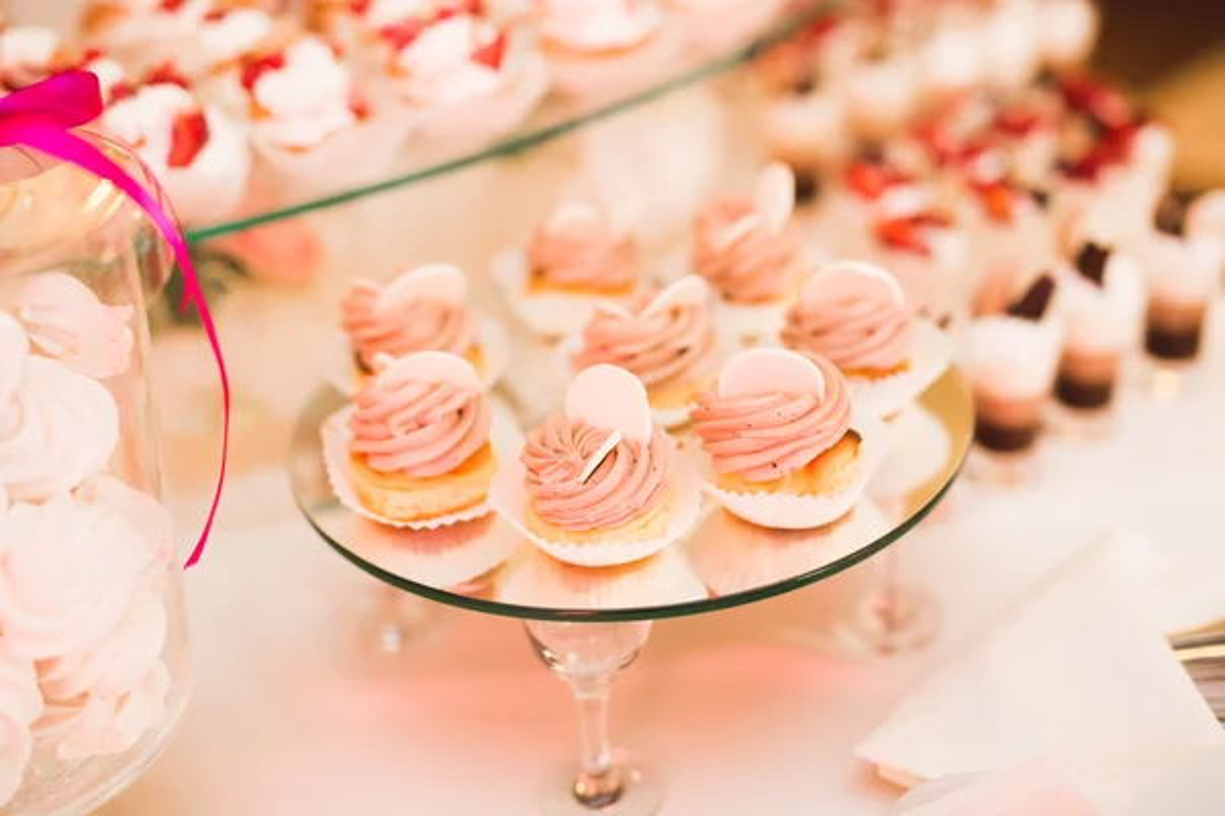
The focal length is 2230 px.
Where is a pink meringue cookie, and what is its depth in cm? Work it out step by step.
Position in the image: (111, 655)
Opposite edges: (47, 698), (164, 617)
Size in pixels = √((164 − 47)² + (698 − 617)²) = 142 px
Actual size ≈ 4.4 cm
Depth = focal length × actual size / size in pixels = 2230 × 4.4 / 142 = 69.1 cm
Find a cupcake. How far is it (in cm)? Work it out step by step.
Position in the image: (599, 478)
Opposite edges: (566, 559), (638, 380)
Size in pixels = √((638 − 566)² + (559 − 380)²) = 193 px
Actual size ≈ 6.5 cm
Depth = focal length × actual size / size in pixels = 2230 × 6.5 / 193 = 75.1 cm
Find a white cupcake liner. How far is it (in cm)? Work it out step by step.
Position in the image: (609, 549)
Opposite edges: (495, 508), (695, 523)
Size in pixels = √((695 − 495)² + (523 − 508)²) = 201 px
Actual size ≈ 6.9 cm
Depth = focal length × actual size / size in pixels = 2230 × 6.9 / 201 = 76.6 cm
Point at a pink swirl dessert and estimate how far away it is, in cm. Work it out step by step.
Position in the image: (782, 439)
Opposite edges: (701, 439), (858, 439)
Size in pixels = 858 − 701 = 157 px
Actual size ≈ 5.4 cm
Depth = focal length × actual size / size in pixels = 2230 × 5.4 / 157 = 76.7 cm
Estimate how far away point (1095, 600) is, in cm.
82.8
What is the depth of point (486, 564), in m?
0.755
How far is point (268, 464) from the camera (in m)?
0.955
